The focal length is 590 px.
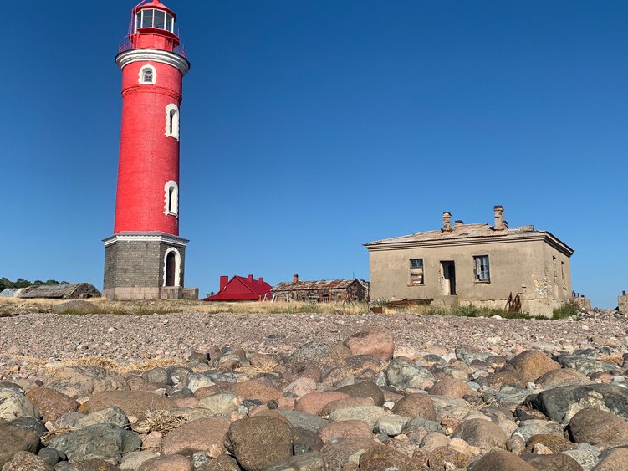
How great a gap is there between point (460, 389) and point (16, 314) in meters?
15.7

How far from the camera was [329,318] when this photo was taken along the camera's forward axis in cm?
1612

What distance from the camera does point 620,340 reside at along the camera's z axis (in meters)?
12.1

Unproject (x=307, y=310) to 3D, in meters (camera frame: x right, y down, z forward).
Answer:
(-0.21, 2.47, 19.51)

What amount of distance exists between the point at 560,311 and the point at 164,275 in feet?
55.4

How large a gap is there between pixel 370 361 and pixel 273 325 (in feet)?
18.3

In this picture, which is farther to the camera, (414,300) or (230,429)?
(414,300)

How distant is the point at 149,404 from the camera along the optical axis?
22.4 ft

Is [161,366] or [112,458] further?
[161,366]

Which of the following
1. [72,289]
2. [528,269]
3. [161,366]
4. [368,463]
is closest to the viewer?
[368,463]

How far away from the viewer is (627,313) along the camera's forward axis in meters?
24.9

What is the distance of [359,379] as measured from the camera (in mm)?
8534

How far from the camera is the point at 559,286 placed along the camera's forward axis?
990 inches

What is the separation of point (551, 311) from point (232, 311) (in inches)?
474

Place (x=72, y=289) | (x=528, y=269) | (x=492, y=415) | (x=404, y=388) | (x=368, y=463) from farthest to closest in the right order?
1. (x=72, y=289)
2. (x=528, y=269)
3. (x=404, y=388)
4. (x=492, y=415)
5. (x=368, y=463)

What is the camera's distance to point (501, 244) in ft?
76.1

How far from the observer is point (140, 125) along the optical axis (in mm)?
27557

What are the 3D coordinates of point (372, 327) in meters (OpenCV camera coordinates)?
(1.09, 1.70, 10.93)

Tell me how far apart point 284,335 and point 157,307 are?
35.0 feet

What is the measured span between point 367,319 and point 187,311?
22.7 feet

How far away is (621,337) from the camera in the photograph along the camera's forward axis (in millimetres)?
12573

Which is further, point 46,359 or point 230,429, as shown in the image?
point 46,359

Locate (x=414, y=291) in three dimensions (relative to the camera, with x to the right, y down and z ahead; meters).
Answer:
(4.24, 2.36, 24.87)
